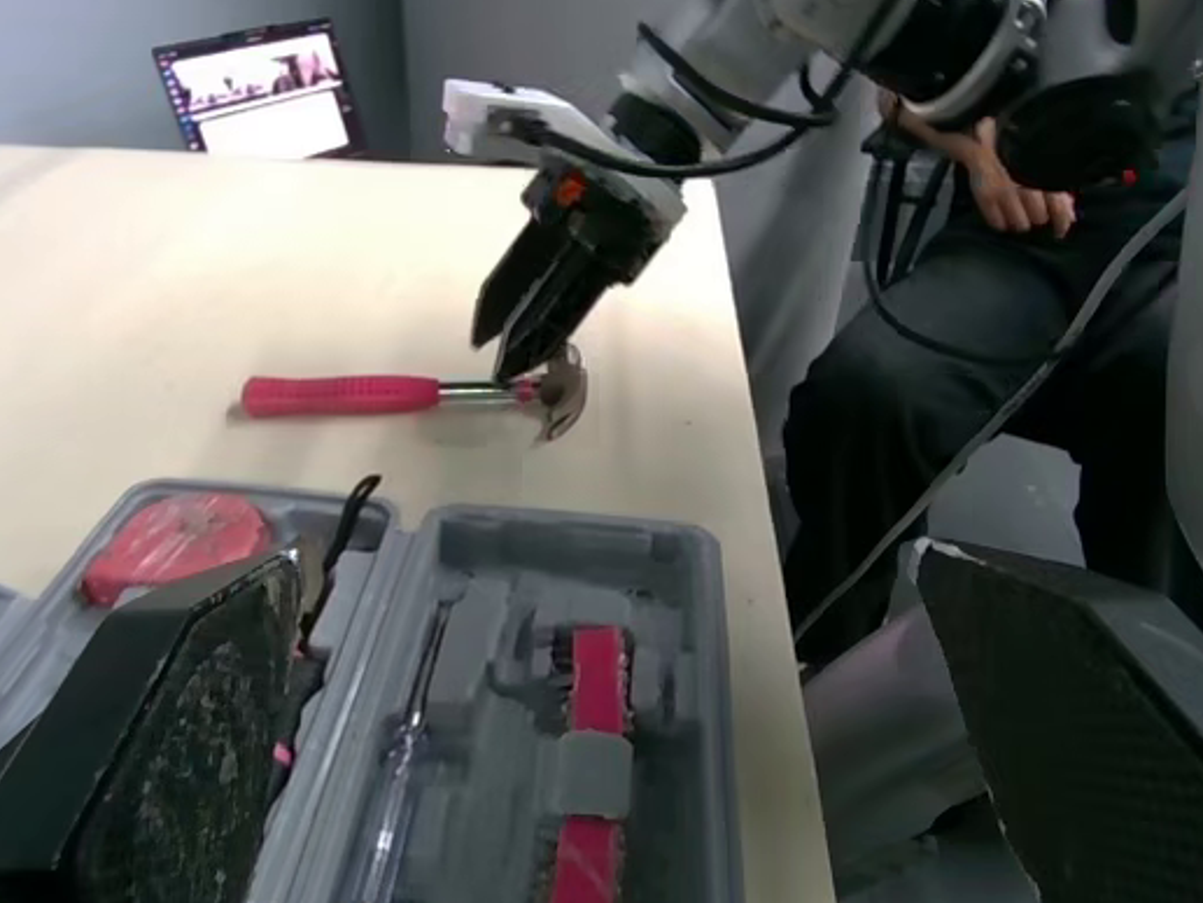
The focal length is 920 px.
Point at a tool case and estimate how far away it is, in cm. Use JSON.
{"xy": [521, 577], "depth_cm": 35.7}
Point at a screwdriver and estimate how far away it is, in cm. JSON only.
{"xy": [371, 887], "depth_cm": 25.4}
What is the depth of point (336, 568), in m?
0.348
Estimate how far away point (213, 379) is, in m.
0.496
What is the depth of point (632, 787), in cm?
27.6
